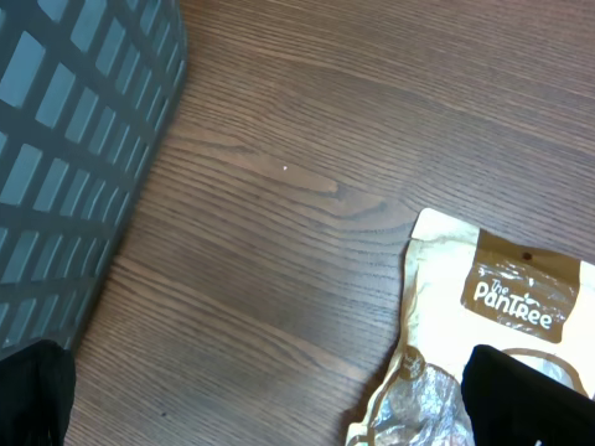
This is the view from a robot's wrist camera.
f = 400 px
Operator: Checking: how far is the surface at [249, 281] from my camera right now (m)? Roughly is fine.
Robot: 0.31
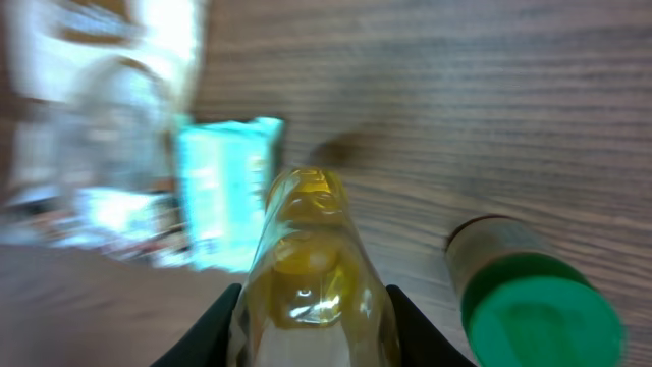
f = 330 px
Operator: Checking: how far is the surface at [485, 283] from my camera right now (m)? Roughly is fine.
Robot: 0.16
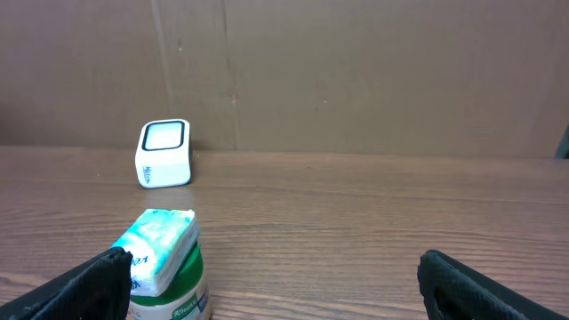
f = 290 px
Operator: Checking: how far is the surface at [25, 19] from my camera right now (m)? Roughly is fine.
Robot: 0.60
